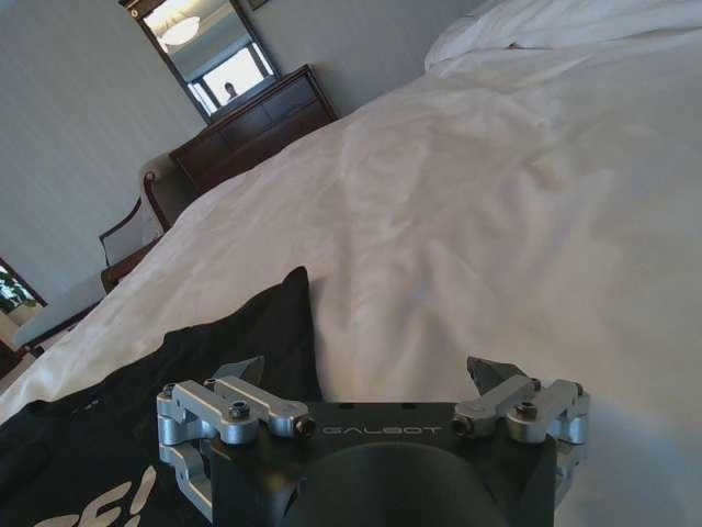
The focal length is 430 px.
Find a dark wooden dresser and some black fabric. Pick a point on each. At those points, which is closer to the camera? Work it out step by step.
Dark wooden dresser: pixel (291, 109), depth ≈ 292.9 cm
Black fabric: pixel (69, 450), depth ≈ 36.8 cm
Depths: 36.8 < 292.9
Closer: black fabric
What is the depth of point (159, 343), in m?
0.500
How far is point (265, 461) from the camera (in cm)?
10.7
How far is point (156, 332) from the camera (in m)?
0.530
